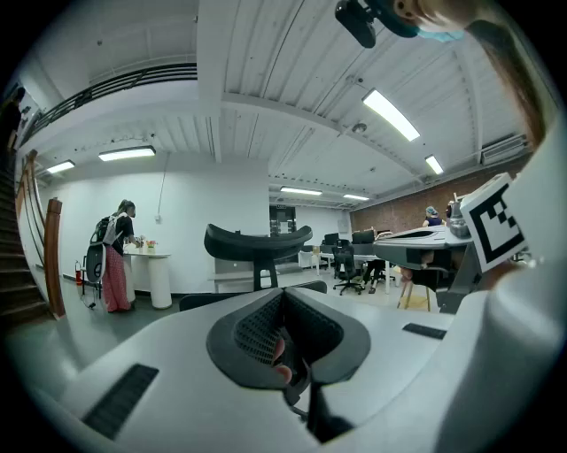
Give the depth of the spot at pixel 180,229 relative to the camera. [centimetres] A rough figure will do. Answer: Maybe 182 centimetres.
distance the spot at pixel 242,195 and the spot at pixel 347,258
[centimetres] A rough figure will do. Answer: Roughly 235 centimetres.
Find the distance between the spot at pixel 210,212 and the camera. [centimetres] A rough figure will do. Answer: The depth is 205 centimetres.
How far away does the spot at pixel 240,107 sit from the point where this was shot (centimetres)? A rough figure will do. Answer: It's roughly 120 centimetres from the lens.
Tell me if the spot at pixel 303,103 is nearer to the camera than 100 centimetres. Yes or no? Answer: No
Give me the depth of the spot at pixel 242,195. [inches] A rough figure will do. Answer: That's 91 inches.
